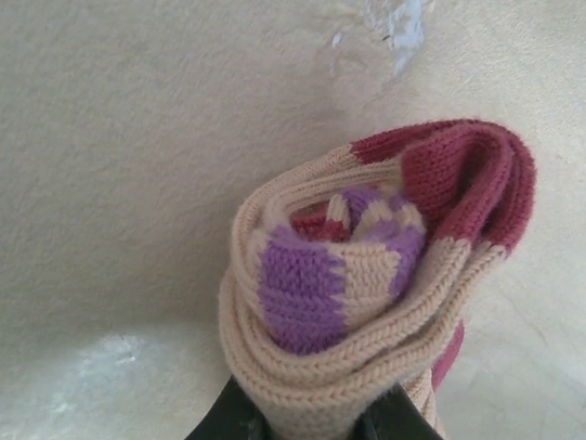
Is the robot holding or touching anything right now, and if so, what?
A rolled-up knitted sock bundle
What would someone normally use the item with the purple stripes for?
Wearing on the feet
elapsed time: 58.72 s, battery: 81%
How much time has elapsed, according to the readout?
58.72 s
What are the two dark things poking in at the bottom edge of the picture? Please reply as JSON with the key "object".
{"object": "gripper fingers"}
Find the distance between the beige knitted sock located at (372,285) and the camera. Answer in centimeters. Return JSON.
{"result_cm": 6.4}
